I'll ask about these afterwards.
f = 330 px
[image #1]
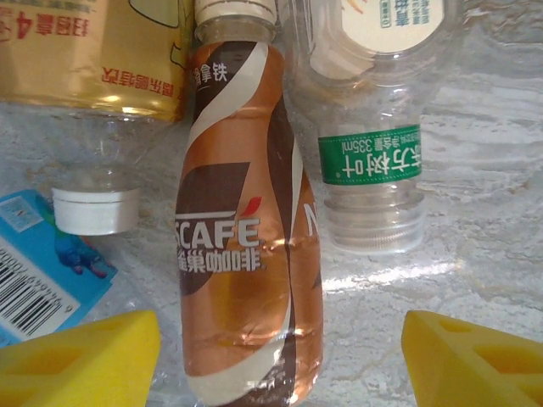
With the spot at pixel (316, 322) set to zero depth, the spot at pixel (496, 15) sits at three centimetres.
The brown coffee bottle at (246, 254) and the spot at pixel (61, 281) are seven centimetres apart.
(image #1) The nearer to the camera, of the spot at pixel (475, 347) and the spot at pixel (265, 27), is the spot at pixel (475, 347).
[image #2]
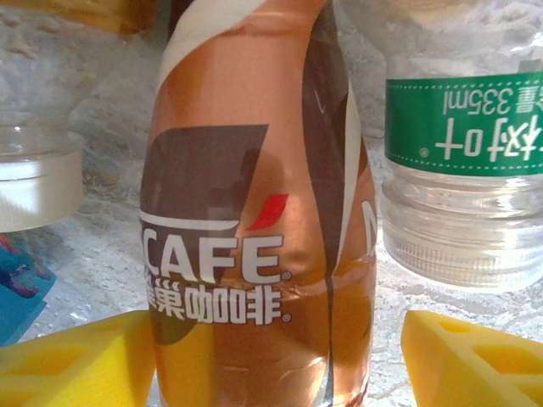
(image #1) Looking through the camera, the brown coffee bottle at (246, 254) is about eleven centimetres away.
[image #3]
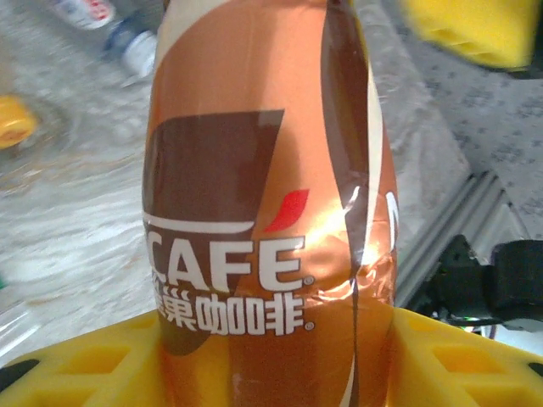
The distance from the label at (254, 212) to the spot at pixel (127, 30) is twenty-five centimetres.
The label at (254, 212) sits six centimetres from the camera.
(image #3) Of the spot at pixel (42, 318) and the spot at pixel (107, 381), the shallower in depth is the spot at pixel (107, 381).
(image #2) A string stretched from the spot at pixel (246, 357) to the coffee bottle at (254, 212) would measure three centimetres.
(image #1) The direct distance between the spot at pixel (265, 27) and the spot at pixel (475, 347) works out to twelve centimetres.
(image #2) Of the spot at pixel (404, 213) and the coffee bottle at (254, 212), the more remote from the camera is the spot at pixel (404, 213).
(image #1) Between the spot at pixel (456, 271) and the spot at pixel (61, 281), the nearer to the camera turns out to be the spot at pixel (61, 281).
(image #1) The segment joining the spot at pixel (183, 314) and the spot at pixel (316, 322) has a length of five centimetres.
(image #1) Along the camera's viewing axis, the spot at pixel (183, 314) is twelve centimetres out.
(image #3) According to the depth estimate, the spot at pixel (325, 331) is six centimetres from the camera.
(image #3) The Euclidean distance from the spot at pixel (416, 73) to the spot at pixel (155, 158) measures sixty centimetres.
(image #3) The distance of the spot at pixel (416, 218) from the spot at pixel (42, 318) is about forty-two centimetres.
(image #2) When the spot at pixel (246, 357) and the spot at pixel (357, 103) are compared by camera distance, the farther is the spot at pixel (357, 103).
